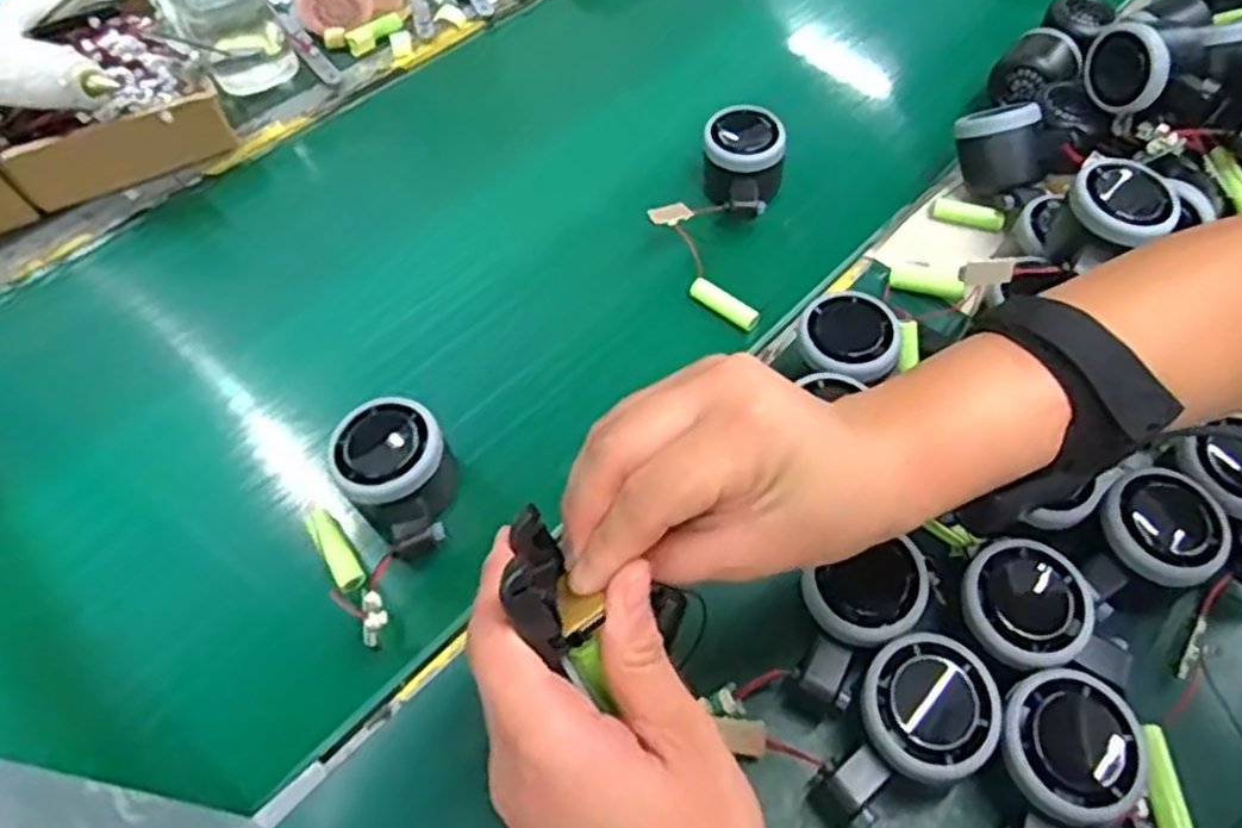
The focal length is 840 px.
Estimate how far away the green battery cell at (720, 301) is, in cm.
55.6
